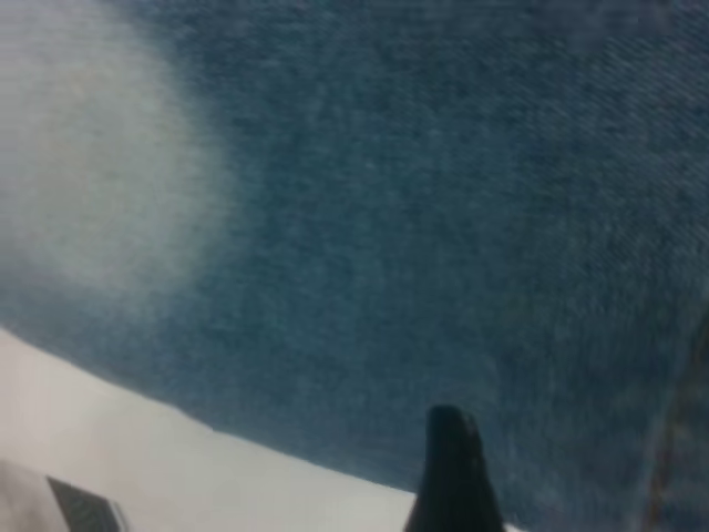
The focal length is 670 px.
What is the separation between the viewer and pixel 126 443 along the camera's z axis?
24.0 cm

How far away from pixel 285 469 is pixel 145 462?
0.223ft

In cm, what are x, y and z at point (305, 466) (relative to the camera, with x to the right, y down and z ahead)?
(-1.2, 5.5, 19.0)

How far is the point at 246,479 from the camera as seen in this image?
0.208 m

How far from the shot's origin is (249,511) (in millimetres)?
213

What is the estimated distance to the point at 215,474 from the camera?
0.710ft

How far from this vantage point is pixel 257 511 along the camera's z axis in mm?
210

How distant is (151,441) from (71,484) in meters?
0.068

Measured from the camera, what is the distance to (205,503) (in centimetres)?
22.5

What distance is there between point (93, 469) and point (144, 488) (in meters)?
0.029

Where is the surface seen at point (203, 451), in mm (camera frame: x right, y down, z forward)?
(-46, 57, 216)

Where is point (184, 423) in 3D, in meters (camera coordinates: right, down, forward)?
(-0.052, 0.049, 0.217)

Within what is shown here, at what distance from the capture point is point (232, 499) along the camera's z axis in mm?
216

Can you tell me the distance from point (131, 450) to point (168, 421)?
0.030 m

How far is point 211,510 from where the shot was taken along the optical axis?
22.5 cm

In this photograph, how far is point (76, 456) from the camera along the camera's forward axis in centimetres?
26.4

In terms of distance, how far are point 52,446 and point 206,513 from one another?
0.086 metres
